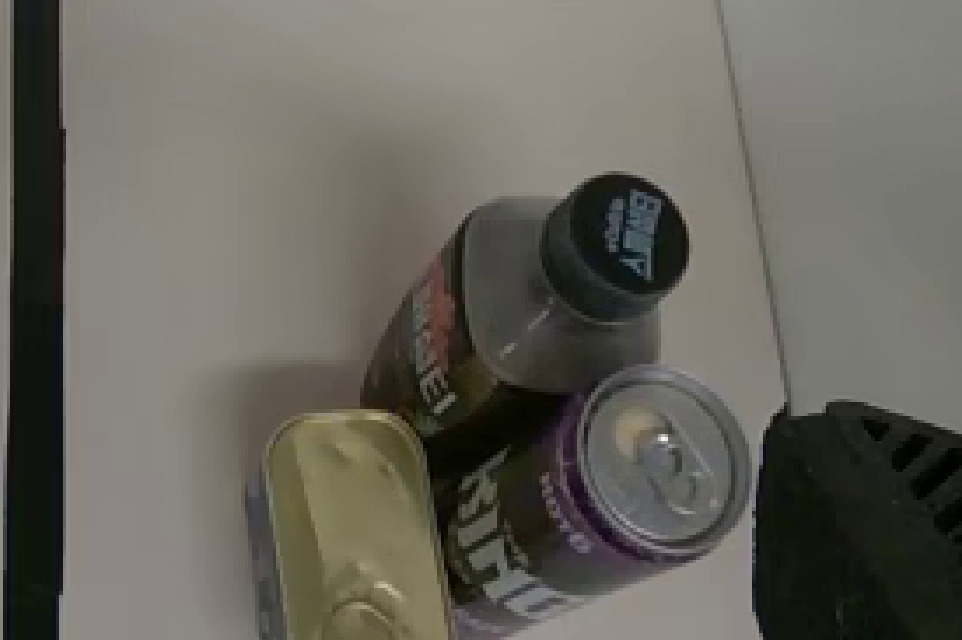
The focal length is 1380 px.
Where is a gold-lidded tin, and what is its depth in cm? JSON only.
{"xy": [355, 596], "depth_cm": 44.8}
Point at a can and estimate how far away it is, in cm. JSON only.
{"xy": [634, 484], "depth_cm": 37.8}
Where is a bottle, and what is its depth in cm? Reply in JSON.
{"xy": [540, 299], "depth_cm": 40.4}
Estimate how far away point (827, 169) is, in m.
0.57
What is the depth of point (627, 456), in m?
0.38
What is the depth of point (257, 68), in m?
0.56
